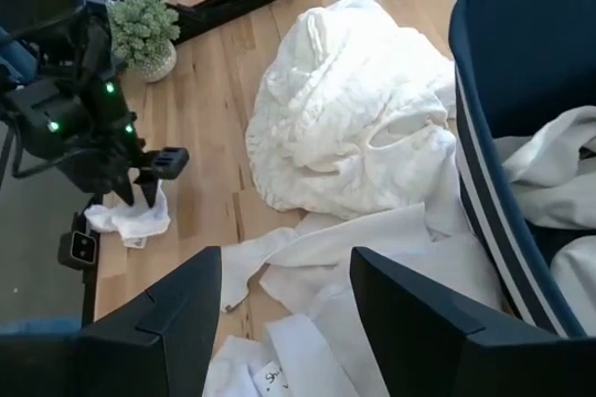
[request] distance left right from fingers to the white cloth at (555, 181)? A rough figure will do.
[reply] Right by 21 centimetres.
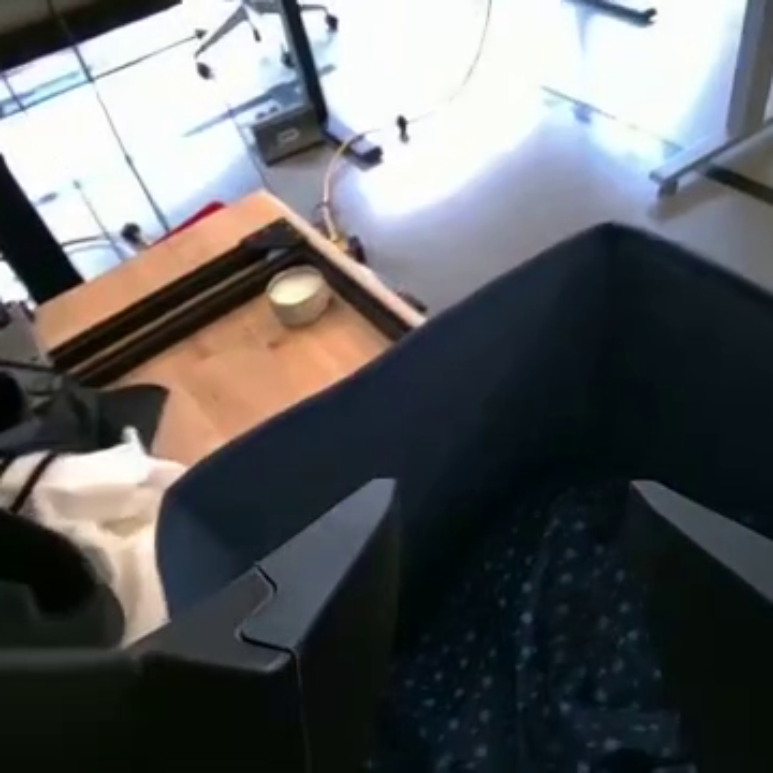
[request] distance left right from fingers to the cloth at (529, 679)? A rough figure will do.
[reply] Right by 3 centimetres.
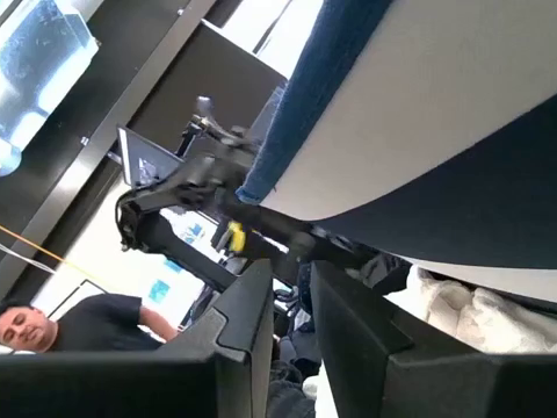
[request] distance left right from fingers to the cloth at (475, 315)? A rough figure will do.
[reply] Right by 15 centimetres.
